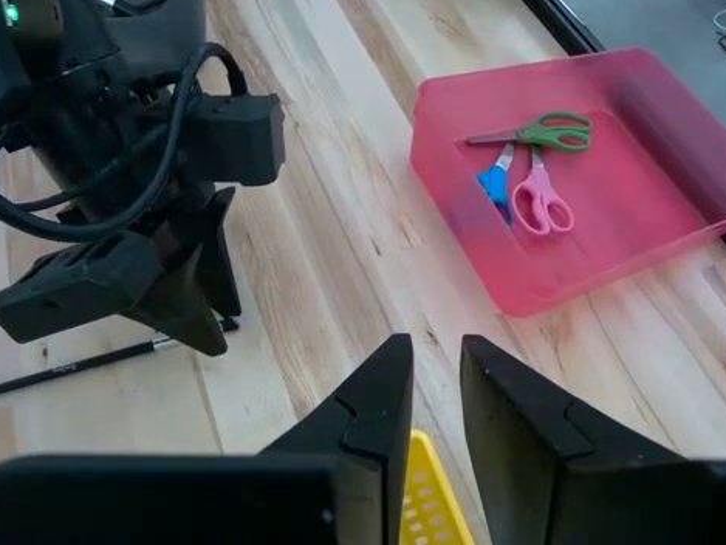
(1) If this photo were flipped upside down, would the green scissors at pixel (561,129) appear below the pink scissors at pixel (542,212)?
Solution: yes
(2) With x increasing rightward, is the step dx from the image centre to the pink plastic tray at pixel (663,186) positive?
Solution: yes
